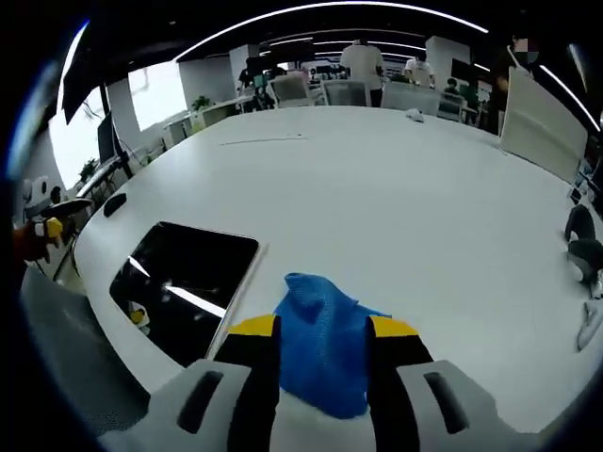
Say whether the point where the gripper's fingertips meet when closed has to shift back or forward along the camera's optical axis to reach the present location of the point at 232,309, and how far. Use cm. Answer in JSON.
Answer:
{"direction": "forward", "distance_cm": 3.0}

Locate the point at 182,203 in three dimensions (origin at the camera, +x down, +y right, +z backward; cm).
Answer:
(-4.8, -24.1, -31.2)

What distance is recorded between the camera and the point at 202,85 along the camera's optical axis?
12.168 feet

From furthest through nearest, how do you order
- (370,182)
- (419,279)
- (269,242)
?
(370,182) → (269,242) → (419,279)

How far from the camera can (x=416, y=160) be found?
1.174 ft

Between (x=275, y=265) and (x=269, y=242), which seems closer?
(x=275, y=265)

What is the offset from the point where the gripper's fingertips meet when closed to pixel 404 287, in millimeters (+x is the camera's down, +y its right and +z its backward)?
(-3, 73, -33)

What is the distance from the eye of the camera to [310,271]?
185 millimetres

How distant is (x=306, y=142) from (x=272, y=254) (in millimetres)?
360

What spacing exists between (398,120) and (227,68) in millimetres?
6286

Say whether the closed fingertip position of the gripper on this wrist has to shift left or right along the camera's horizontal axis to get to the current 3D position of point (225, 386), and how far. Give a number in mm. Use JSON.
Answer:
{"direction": "left", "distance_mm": 40}

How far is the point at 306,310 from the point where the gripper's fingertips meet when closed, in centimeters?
1.9

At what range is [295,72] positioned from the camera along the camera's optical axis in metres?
1.605

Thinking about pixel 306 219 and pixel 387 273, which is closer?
pixel 387 273

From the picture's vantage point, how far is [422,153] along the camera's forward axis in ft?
1.260

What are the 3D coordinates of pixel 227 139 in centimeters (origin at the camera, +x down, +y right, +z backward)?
(-31.6, -29.5, -60.3)

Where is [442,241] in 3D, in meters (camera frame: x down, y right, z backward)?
(0.014, 0.152, -0.194)

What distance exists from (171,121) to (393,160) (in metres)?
5.089

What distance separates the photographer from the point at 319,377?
0.099 metres

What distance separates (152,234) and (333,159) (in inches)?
14.03

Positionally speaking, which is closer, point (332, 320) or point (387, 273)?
point (332, 320)

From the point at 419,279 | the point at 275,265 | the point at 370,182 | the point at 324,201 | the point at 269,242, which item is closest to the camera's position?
the point at 419,279

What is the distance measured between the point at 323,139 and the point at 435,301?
448 millimetres

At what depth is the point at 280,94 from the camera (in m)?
1.804

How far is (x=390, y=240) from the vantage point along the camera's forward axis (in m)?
0.205

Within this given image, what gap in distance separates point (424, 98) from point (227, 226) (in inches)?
67.53

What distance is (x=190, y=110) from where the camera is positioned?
331.8 centimetres
